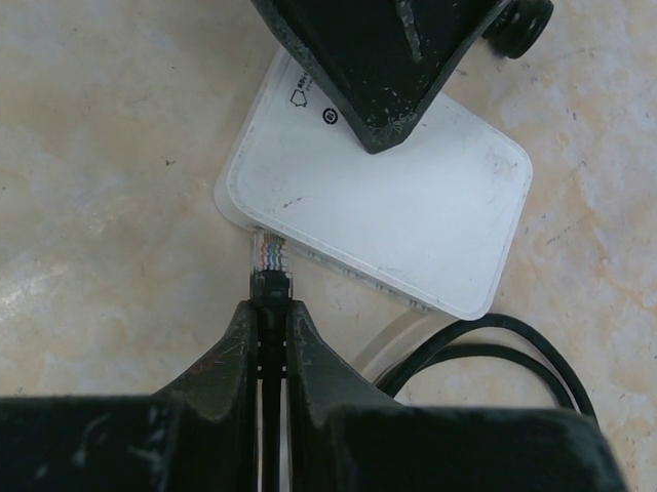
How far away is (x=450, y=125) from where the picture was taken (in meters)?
0.16

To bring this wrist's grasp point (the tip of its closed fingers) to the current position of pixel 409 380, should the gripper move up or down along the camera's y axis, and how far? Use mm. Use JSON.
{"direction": "down", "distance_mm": 31}

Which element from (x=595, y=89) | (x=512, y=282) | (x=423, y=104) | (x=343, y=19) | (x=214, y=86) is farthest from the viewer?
(x=595, y=89)

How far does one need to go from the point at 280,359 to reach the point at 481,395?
0.12 metres

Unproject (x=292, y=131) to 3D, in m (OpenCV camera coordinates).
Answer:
(-0.011, -0.035, 0.136)

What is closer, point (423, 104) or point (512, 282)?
point (423, 104)

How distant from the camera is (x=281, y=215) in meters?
0.14

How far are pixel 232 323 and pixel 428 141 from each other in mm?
90

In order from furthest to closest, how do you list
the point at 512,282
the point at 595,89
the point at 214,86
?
the point at 595,89, the point at 512,282, the point at 214,86

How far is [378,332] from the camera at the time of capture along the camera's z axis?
171 mm

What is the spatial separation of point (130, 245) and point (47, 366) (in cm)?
4.4

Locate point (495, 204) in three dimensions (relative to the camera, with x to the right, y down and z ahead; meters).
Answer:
(0.059, -0.015, 0.165)

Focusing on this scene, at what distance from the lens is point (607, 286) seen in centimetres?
22.1

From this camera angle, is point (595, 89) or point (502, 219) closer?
point (502, 219)

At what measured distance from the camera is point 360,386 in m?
0.08

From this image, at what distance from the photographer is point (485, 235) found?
0.535 feet

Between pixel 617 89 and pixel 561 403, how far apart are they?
0.15 meters

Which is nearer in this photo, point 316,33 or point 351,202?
point 316,33

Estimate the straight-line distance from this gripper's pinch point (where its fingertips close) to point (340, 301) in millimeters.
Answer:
27

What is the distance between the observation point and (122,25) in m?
0.14

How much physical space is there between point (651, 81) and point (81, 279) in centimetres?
27.5

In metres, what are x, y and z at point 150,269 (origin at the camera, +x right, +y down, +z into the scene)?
(-0.057, 0.007, 0.138)

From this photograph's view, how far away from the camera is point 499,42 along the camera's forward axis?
18.6 centimetres

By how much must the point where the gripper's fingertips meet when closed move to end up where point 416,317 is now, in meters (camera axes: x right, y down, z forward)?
(0.052, 0.007, 0.030)

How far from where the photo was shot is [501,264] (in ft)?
0.55

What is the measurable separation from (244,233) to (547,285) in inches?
5.47

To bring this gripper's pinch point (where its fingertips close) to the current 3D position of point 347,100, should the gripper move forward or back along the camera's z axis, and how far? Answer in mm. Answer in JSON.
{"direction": "back", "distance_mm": 28}
